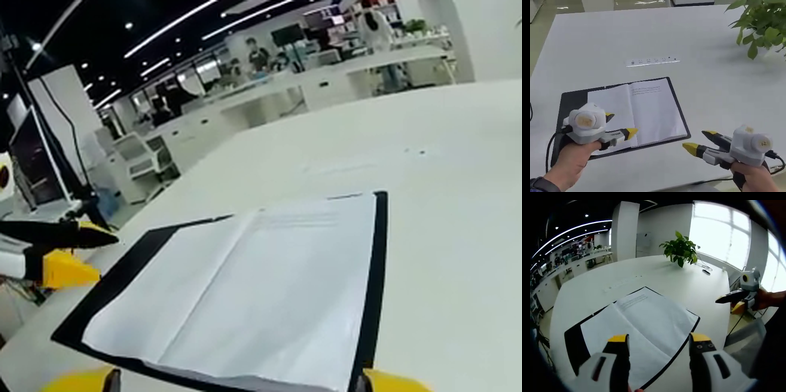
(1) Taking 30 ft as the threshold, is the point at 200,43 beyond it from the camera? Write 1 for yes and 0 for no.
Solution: 0
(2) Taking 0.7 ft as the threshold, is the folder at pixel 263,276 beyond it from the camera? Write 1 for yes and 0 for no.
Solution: 1
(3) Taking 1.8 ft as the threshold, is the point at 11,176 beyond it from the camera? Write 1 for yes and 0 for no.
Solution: 0
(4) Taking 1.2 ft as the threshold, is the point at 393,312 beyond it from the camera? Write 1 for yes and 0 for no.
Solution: 0
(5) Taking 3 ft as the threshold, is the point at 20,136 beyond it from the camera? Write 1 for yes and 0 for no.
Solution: 0
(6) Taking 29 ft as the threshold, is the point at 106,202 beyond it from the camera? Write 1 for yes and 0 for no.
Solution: 0
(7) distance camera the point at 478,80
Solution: It's roughly 6.8 ft from the lens.
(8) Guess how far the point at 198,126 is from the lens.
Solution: That's 9.3 ft.
